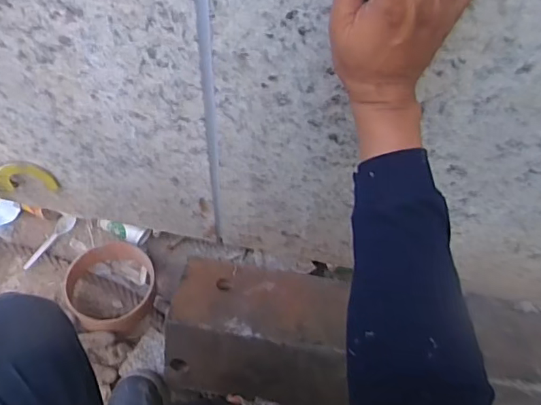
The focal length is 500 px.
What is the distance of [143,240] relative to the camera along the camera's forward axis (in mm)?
977

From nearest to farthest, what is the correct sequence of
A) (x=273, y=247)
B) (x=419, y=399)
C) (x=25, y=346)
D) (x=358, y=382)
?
1. (x=419, y=399)
2. (x=358, y=382)
3. (x=25, y=346)
4. (x=273, y=247)

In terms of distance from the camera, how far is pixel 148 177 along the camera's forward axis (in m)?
0.740

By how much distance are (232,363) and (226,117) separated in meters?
0.397

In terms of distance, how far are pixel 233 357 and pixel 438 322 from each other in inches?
17.67

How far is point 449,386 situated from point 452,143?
0.902 feet

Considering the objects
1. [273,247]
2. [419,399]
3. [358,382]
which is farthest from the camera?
[273,247]

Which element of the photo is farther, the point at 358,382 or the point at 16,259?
the point at 16,259

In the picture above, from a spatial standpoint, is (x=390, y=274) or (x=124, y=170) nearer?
(x=390, y=274)

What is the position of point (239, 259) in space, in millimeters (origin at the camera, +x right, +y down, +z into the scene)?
(-59, 109, 964)

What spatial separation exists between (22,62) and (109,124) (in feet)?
0.404

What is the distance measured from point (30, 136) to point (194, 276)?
32.9 cm

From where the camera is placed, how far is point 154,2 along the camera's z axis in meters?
0.450

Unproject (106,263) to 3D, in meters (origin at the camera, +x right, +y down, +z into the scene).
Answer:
(-0.326, 0.121, 0.983)

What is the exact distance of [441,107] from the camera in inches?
19.82

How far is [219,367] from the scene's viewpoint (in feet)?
2.557

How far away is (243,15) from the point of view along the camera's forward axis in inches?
17.62

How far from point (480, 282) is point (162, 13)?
2.131ft

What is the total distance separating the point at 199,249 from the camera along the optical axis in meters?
1.010

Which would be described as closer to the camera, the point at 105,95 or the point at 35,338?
the point at 35,338

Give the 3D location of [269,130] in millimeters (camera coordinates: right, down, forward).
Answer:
(-1, -85, 587)

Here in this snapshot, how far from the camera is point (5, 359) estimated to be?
0.440m

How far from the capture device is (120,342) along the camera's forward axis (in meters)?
0.886
